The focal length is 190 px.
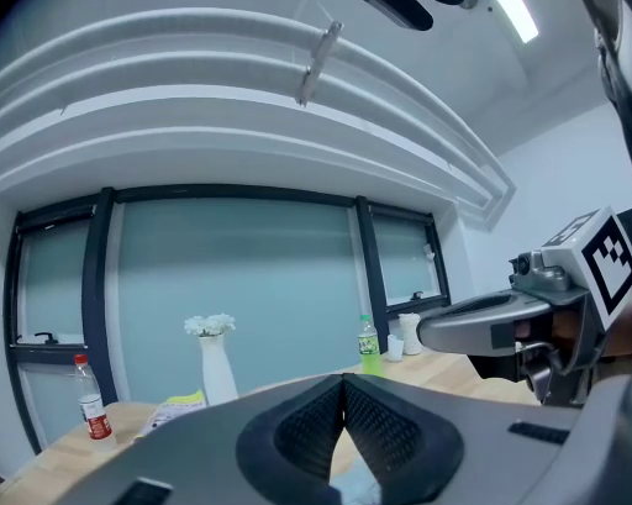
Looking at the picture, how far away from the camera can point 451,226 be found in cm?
150.5

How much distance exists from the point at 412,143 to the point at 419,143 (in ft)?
0.48

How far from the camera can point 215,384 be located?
1.411 ft

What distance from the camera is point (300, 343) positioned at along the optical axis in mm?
1005

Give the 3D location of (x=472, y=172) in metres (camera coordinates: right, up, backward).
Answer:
(1.399, 0.793, -1.329)

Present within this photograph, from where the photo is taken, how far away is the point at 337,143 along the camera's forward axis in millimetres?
1112

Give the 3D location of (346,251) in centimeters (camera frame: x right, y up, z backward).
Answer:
(21.5, 1.1, -131.5)

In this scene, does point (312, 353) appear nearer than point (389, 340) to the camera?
No

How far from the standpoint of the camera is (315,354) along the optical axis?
3.318ft

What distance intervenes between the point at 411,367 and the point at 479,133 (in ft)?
10.25

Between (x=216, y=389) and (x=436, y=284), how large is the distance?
184.2 centimetres

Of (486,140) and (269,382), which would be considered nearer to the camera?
(269,382)

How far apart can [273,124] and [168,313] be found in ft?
3.75

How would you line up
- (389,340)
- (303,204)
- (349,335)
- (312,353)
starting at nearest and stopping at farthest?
1. (389,340)
2. (312,353)
3. (349,335)
4. (303,204)

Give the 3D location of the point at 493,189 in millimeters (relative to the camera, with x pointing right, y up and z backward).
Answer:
(1972, 796, -1555)

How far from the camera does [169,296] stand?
841 mm

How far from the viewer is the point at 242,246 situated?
1066mm

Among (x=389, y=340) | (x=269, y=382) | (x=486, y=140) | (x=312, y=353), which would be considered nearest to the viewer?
(x=389, y=340)

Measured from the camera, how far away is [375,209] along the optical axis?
1414 millimetres

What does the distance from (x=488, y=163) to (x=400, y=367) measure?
1.83 metres

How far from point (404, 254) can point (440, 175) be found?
0.81 m

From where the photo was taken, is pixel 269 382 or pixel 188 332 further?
pixel 269 382

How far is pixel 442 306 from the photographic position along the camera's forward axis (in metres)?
1.46
